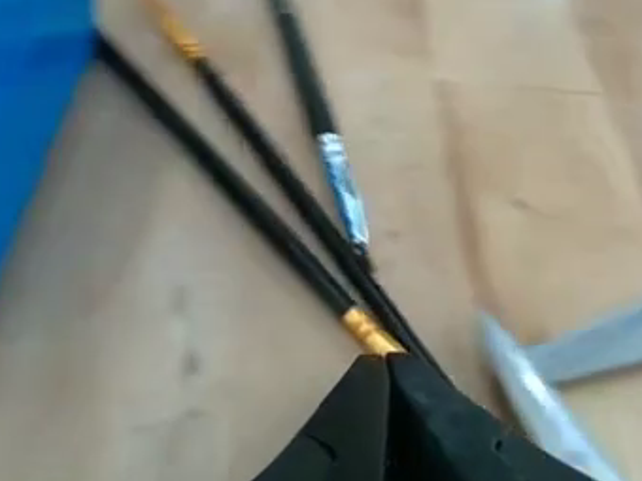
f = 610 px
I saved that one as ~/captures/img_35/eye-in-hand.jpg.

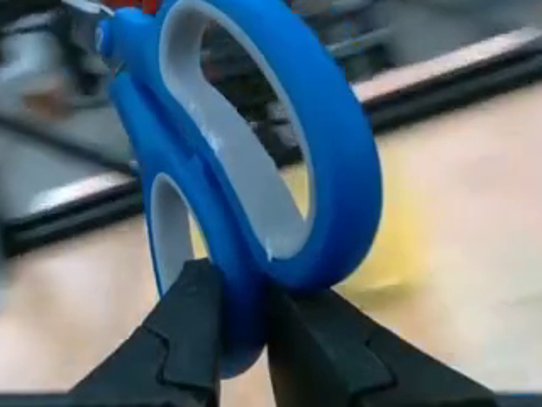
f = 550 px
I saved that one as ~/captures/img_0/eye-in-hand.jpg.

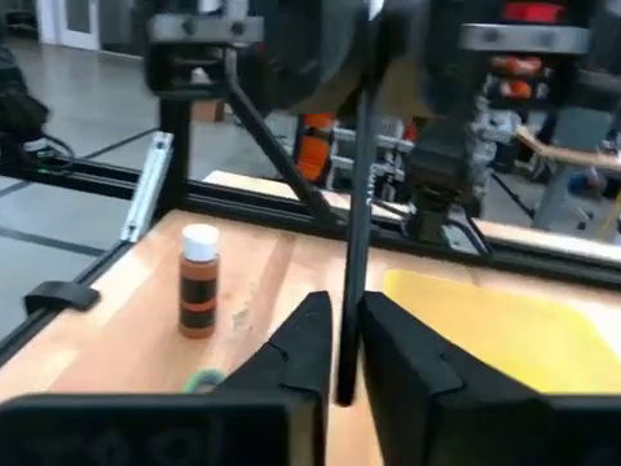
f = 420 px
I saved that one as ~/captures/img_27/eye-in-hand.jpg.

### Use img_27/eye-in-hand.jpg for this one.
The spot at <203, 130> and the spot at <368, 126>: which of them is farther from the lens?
I'd go with the spot at <203, 130>.

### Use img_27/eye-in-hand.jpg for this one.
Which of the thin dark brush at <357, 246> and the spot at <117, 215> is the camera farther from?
It would be the spot at <117, 215>.

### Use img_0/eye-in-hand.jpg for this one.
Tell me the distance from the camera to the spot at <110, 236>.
That's 65 centimeters.

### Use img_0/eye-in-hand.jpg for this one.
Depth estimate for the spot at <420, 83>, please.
The camera is 73 centimeters from the spot at <420, 83>.

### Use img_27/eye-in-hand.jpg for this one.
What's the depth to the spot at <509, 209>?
306 centimeters from the camera.

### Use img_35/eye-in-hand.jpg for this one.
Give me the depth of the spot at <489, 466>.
That's 6 centimeters.

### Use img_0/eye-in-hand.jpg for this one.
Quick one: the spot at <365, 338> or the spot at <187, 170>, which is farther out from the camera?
Farther: the spot at <187, 170>

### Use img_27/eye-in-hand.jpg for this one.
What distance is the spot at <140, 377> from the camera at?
Approximately 31 centimeters.

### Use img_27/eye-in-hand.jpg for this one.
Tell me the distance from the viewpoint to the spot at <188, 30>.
Somewhere near 17 centimeters.

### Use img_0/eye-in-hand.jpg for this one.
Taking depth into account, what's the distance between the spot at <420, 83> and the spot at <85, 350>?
Approximately 52 centimeters.

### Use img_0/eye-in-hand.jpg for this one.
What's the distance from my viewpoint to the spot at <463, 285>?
It's 43 centimeters away.

